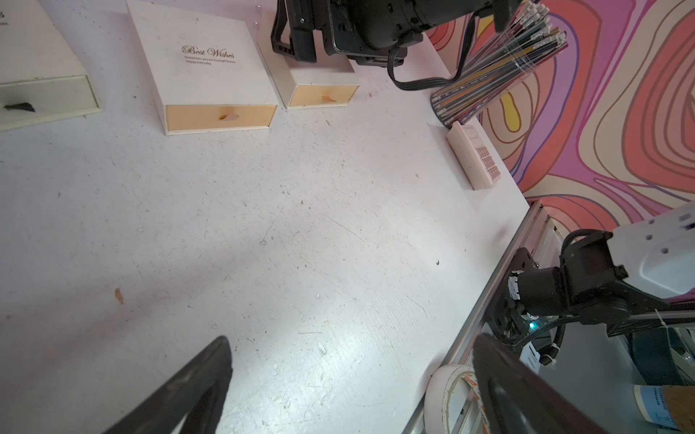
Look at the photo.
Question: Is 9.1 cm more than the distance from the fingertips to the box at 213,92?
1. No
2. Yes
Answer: 1. No

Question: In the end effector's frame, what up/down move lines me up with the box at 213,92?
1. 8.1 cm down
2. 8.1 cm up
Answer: 2. 8.1 cm up

